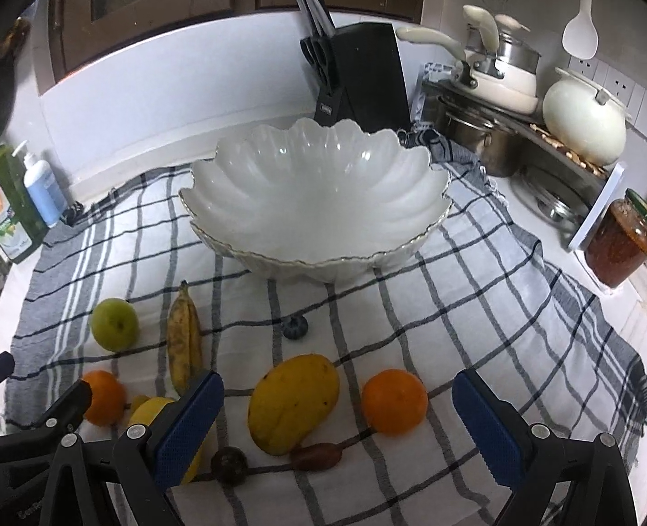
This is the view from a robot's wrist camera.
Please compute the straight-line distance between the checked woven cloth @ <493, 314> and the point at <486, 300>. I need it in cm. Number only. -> 1.7
